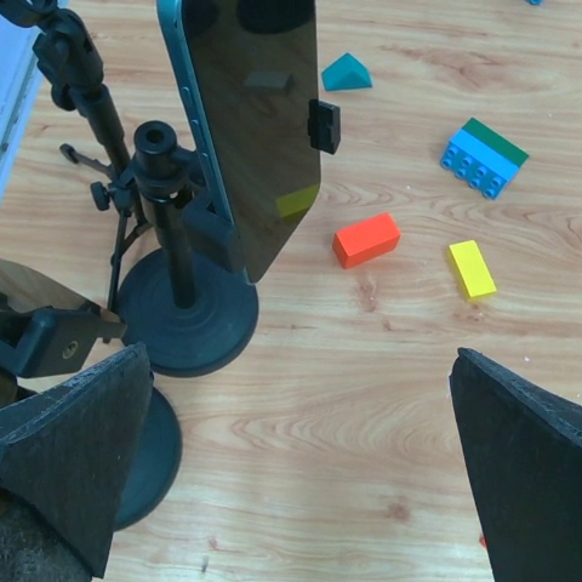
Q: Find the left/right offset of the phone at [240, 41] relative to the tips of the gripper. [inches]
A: Left: 0.7 inches.
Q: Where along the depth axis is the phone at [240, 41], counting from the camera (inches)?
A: ~6.3 inches.
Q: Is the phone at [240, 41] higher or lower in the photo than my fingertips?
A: Higher.
